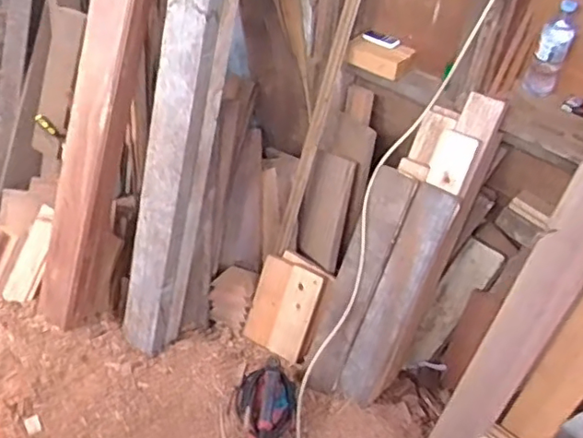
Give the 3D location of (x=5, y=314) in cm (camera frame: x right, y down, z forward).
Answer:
(-90.6, 30.3, 179.5)

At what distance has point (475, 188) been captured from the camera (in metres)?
1.47

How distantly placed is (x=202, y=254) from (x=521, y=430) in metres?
1.00

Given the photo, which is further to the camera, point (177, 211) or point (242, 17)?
point (242, 17)

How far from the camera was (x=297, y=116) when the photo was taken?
1876mm

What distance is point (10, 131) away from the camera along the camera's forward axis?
203.5 centimetres

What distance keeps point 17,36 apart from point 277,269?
1224mm

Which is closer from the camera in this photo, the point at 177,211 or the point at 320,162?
the point at 177,211

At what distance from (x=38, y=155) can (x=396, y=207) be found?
1328 mm

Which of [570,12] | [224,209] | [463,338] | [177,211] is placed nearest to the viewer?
[570,12]

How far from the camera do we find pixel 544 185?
155.9 centimetres

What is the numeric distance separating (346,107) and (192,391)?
0.96 m

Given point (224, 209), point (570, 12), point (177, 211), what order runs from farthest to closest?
point (224, 209) > point (177, 211) > point (570, 12)

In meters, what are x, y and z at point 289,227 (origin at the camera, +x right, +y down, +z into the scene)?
(-0.006, 0.026, 1.809)

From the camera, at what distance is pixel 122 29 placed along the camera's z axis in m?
1.39

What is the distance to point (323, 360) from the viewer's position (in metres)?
1.67

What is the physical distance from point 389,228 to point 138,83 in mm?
844

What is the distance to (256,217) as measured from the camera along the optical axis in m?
1.90

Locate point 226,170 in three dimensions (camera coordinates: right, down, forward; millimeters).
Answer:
(-218, -163, 1895)

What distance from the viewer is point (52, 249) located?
5.622 feet

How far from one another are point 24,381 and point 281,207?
2.989 ft

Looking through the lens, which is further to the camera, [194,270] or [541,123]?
[194,270]

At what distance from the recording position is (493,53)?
140.7 centimetres
